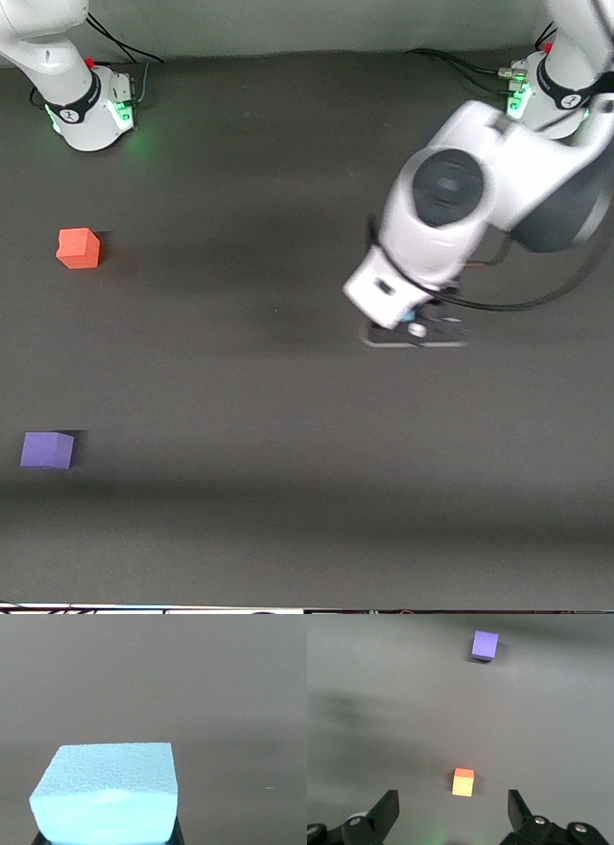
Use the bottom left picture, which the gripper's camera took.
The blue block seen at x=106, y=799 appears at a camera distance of 5 inches.
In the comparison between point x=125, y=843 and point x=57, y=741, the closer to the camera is point x=125, y=843.
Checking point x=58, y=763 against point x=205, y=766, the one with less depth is point x=58, y=763.
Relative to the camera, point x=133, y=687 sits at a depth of 16 inches.
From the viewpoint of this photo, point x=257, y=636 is 16 inches away.
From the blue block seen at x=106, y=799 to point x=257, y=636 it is 14 inches.
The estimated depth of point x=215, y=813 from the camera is 18 inches.
